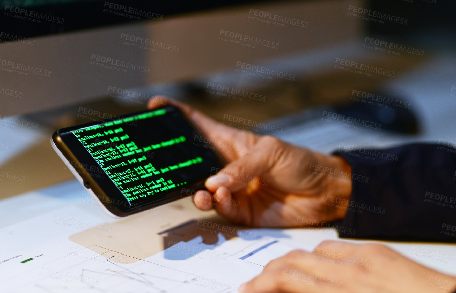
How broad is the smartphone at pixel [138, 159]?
7.2 cm
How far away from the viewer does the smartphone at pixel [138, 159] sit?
46.2 cm
